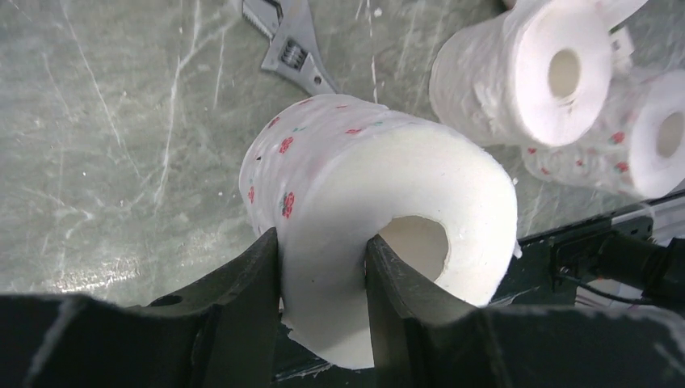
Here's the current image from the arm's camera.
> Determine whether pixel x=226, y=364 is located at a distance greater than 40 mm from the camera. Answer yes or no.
Yes.
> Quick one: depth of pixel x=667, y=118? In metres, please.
0.306
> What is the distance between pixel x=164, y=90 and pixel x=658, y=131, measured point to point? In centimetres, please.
41.8
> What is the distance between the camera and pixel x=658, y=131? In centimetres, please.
30.7
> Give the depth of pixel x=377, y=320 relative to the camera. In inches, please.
3.9
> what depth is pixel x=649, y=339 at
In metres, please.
0.032
